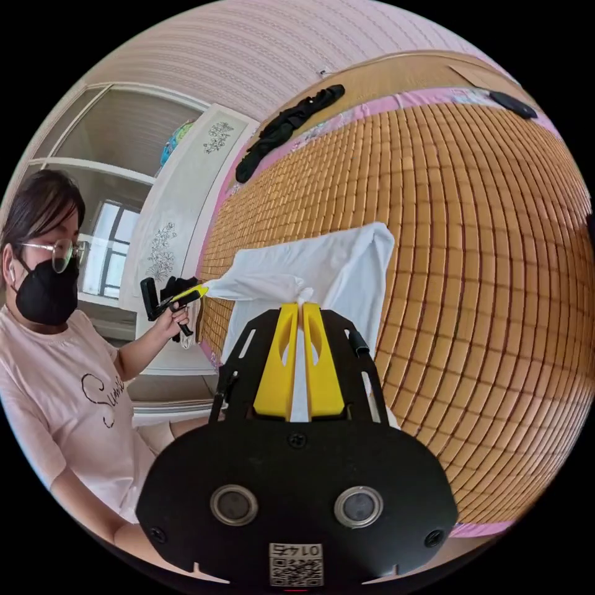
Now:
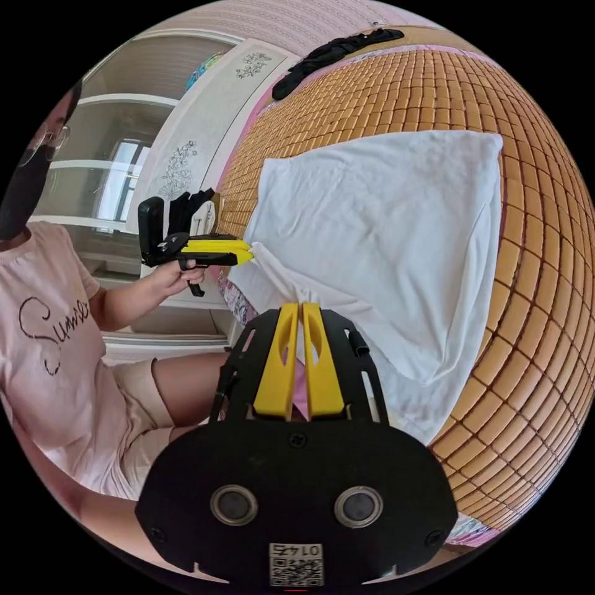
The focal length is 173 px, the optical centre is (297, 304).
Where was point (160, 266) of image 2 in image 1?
moved
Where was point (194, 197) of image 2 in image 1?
[180, 282]
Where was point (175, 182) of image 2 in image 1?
[159, 263]
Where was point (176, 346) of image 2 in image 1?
[174, 411]
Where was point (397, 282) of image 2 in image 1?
hidden
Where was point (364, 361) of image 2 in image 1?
on the gripper
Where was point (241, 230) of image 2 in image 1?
[224, 323]
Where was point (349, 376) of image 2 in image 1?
on the gripper
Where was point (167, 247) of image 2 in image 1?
moved
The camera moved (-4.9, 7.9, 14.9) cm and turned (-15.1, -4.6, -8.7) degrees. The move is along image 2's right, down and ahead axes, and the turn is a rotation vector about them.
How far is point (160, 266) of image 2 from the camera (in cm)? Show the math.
In image 1: it moved, so can't triangulate
Depth by eye: about 23.4 cm
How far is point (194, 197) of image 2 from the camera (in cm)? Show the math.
In image 1: (180, 282)
Lens distortion: too large to triangulate
Depth by eye: about 56.6 cm
